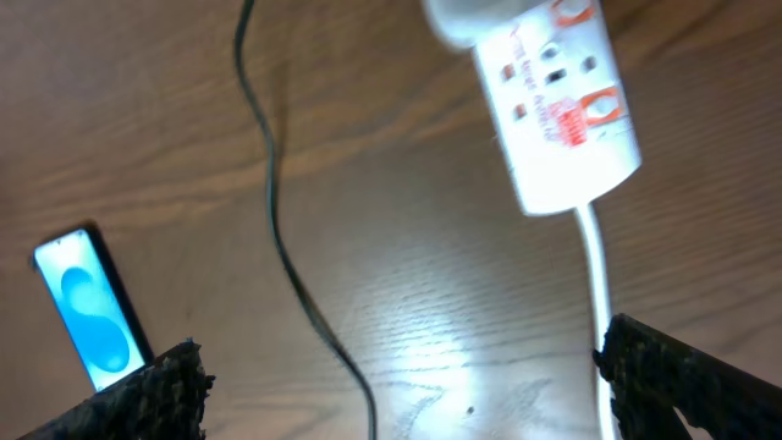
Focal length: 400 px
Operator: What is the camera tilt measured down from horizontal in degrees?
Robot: 72 degrees
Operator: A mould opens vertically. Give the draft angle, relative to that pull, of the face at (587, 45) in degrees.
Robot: 68 degrees
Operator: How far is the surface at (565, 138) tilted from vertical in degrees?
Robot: 88 degrees
